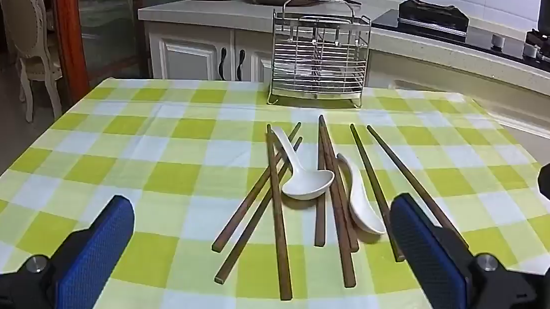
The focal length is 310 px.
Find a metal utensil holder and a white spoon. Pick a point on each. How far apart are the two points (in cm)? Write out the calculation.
Metal utensil holder: pixel (319, 54), depth ≈ 46.9 cm
White spoon: pixel (306, 185), depth ≈ 31.6 cm
Difference in the image plane ≈ 17.2 cm
Depth difference = 46.9 − 31.6 = 15.3 cm
Total distance = √(difference in the image plane² + depth difference²) = √(17.2² + 15.3²) = 23.0 cm
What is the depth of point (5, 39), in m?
3.040
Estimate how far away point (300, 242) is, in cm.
26.2
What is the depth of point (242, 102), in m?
0.522
